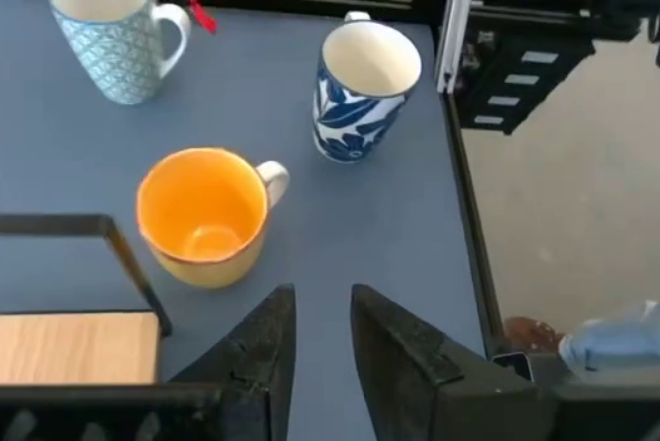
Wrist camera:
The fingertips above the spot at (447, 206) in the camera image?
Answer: No.
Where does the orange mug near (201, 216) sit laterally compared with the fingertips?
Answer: 8.3 centimeters left.
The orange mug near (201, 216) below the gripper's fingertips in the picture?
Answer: No.
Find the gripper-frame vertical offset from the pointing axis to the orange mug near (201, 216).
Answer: 5.0 centimeters down.
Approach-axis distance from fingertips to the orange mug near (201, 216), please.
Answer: 22.6 centimeters.
